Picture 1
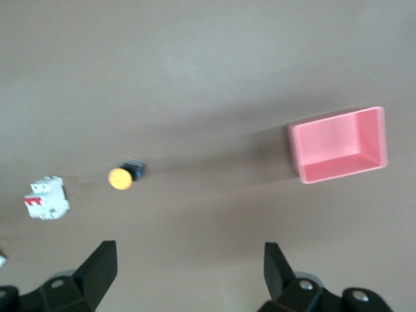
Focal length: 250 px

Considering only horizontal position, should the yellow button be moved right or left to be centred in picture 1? right
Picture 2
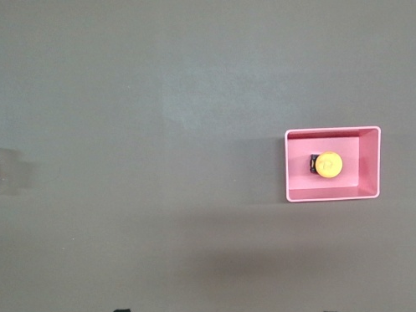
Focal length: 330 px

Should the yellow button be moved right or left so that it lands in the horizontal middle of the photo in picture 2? left
